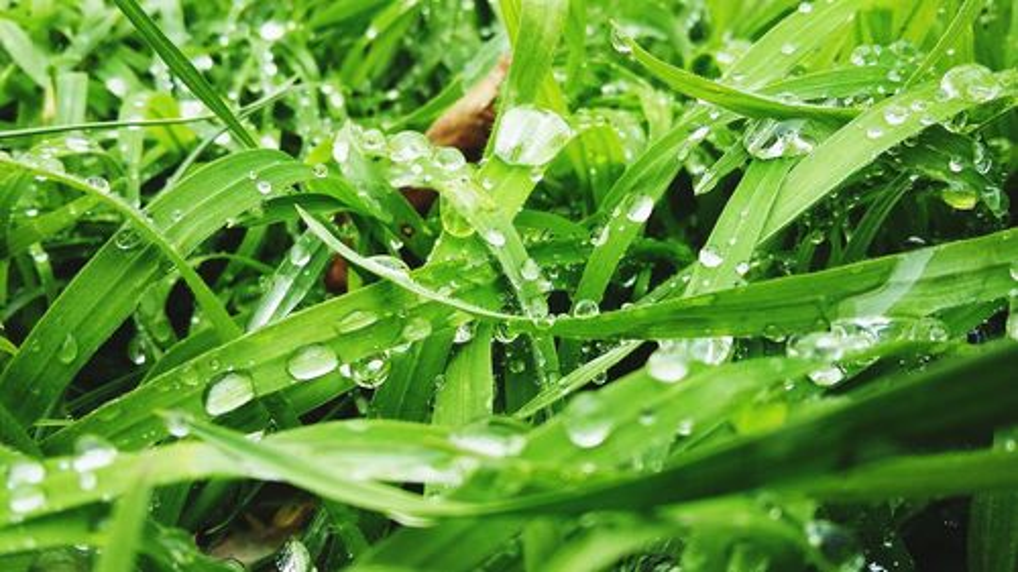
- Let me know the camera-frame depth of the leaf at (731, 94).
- That's 107 mm.
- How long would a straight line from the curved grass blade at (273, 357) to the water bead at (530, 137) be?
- It's about 29 mm.
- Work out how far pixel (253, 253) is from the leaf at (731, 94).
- Just about 47 mm.
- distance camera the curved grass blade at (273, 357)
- Maybe 97 mm.
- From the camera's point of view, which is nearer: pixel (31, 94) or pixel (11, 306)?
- pixel (11, 306)
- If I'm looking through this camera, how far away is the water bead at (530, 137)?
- I'd estimate 111 mm.
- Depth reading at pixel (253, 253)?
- Roughly 127 mm.
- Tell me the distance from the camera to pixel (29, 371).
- It's about 103 mm away.
